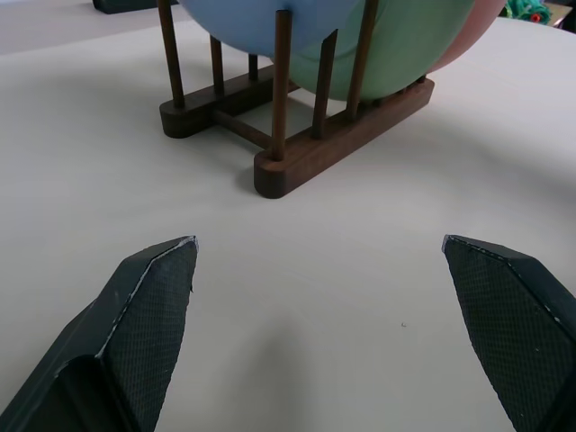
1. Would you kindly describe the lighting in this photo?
Soft and fairly dim, with diffuse shadows.
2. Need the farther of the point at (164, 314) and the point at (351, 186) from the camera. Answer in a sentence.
I'd go with the point at (351, 186).
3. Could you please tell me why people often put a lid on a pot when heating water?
A lid traps heat, so the water comes to a boil faster.
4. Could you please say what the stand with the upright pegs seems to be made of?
It seems to be made of dark brown wood.
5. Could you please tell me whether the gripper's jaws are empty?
Yes, there is nothing held between the jaws.
